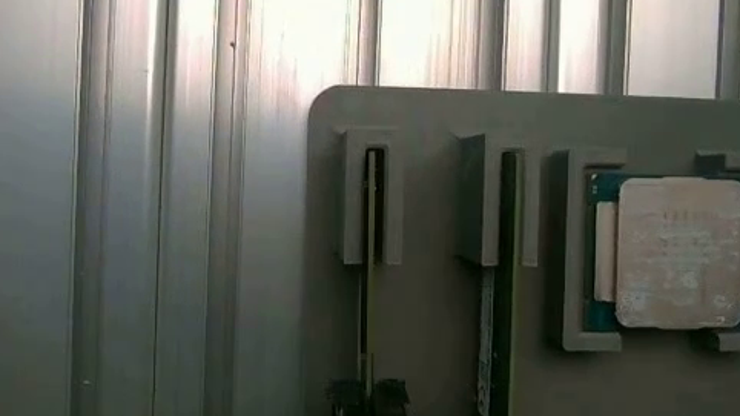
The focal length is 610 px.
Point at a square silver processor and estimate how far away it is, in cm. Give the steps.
Location: (685, 238)
Edge pixels: (679, 329), (687, 178)
Size in the image = sqrt((687 - 679)^2 + (329 - 178)^2) = 151 px
True size ≈ 4.4 cm
Distance = focal length * true size / size in the image = 610 * 4.4 / 151 = 17.8 cm
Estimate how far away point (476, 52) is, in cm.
19.0
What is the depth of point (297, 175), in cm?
18.4
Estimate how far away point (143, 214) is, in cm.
18.2
